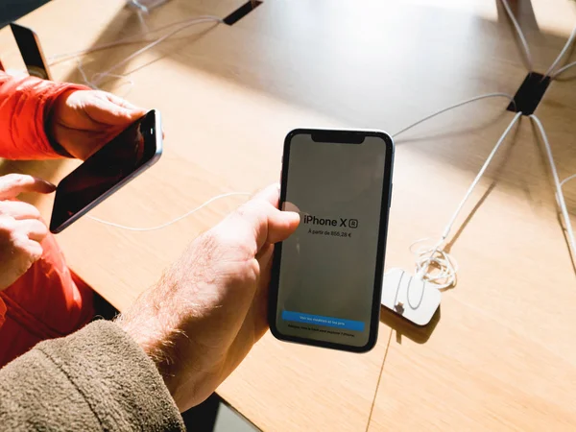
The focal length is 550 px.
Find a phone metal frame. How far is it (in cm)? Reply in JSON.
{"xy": [381, 238], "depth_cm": 37.8}
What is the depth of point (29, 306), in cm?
43.7
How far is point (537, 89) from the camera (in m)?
0.516
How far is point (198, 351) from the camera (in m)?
0.353
